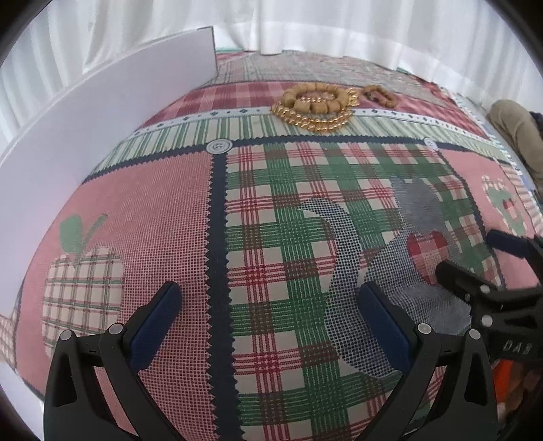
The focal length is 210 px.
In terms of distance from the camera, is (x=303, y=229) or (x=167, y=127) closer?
(x=303, y=229)

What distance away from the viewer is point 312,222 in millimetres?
130

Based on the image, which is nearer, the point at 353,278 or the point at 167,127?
the point at 353,278

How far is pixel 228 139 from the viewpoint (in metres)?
0.179

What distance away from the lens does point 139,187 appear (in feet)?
0.488

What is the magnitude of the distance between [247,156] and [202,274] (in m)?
0.101

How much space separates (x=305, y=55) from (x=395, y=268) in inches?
19.87

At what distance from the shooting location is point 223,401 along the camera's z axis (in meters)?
0.071

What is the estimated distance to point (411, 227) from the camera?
128 millimetres

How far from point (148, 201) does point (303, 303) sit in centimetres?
13.1

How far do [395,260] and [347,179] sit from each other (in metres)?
0.071

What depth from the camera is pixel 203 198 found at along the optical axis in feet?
0.462

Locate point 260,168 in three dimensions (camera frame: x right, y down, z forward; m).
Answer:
(-0.007, -0.043, 0.157)

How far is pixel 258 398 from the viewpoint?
7.2 cm

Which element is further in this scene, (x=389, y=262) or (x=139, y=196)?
(x=139, y=196)

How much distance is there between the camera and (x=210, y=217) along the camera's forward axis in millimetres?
133

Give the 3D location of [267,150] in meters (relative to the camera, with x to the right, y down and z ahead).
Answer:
(-0.002, -0.062, 0.168)
